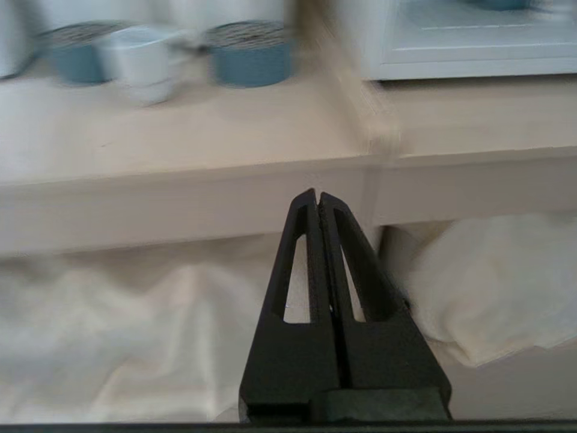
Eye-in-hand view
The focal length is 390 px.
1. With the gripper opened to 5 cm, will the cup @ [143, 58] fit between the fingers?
No
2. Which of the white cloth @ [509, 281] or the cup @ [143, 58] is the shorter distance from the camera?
The closer one is the cup.
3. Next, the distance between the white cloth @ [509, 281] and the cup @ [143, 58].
roughly 70.5 cm
